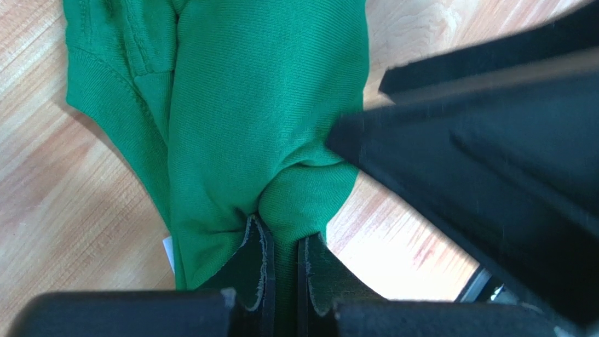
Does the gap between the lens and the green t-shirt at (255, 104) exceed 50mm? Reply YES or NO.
YES

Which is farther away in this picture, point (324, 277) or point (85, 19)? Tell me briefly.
Point (85, 19) is deeper.

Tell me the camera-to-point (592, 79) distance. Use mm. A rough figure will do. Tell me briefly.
It's 75mm away.

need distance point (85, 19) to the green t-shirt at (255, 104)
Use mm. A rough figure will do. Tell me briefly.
The distance is about 70mm.

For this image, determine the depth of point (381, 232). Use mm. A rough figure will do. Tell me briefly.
Roughly 225mm from the viewpoint.

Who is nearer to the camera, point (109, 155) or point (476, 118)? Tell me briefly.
That would be point (476, 118).

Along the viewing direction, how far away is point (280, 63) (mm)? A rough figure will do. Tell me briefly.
Approximately 122mm.

